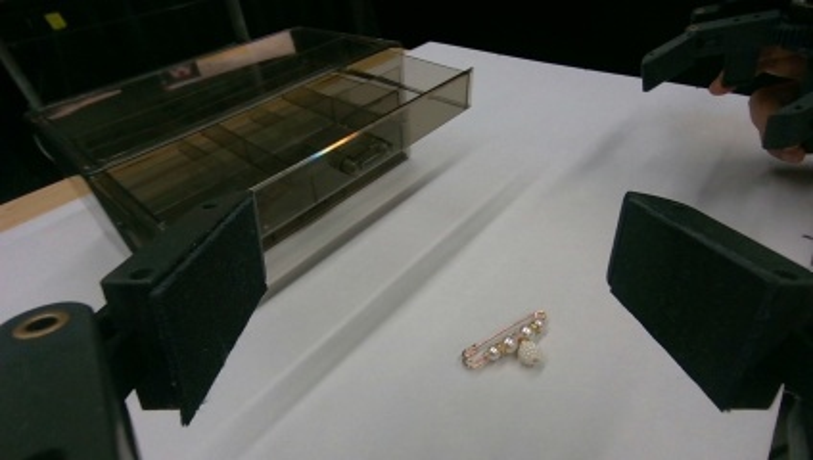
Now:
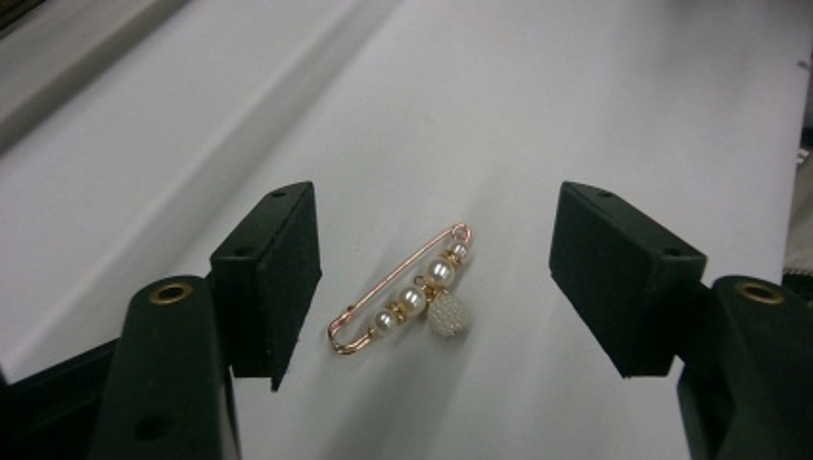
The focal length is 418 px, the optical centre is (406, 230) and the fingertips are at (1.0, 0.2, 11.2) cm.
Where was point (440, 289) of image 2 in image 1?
[526, 340]
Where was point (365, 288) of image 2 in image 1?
[483, 337]
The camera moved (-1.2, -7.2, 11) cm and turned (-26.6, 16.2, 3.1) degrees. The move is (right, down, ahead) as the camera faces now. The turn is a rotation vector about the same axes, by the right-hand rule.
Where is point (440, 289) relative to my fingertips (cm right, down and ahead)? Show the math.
Same point in image 1: (526, 340)
Lens distortion: small
With the camera's turn undone = (526, 340) rotated by (26.6, -16.2, -3.1) degrees = (402, 137)
Shift in y = 137 − 289 = -152 px
Pixels from centre = 137 − 230 = -93 px
Depth = (focal length × move down − pixels from centre × move ahead) ÷ shift = (418 × (-7.2) − (-93) × 11) ÷ (-152) = (-3009.6 − (-1023)) ÷ (-152) = -1986.6 ÷ (-152) = 13.1 cm
Right of the camera = (x − centre x) × depth ÷ focal length = (440 − 406) × 13.1 ÷ 418 = 1.1 cm
Down from the camera = (y − centre y) × depth ÷ focal length = (289 − 230) × 13.1 ÷ 418 = 1.8 cm
Offset = (right, down, depth) − fingertips = (1.1, 1.8, 13.1) − (1.0, 0.2, 11.2) = (0.1, 1.6, 1.9) cm
Is that point where the fingertips would close? no
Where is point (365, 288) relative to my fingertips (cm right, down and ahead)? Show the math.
Same point in image 1: (483, 337)
Lens distortion: small
With the camera's turn undone = (483, 337) rotated by (26.6, -16.2, -3.1) degrees = (362, 137)
Shift in y = 137 − 288 = -151 px
Pixels from centre = 137 − 230 = -93 px
Depth = (focal length × move down − pixels from centre × move ahead) ÷ shift = (418 × (-7.2) − (-93) × 11) ÷ (-151) = (-3009.6 − (-1023)) ÷ (-151) = -1986.6 ÷ (-151) = 13.2 cm
Right of the camera = (x − centre x) × depth ÷ focal length = (365 − 406) × 13.2 ÷ 418 = -1.3 cm
Down from the camera = (y − centre y) × depth ÷ focal length = (288 − 230) × 13.2 ÷ 418 = 1.8 cm
Offset = (right, down, depth) − fingertips = (-1.3, 1.8, 13.2) − (1.0, 0.2, 11.2) = (-2.3, 1.6, 2.0) cm
Is that point where the fingertips would close? no
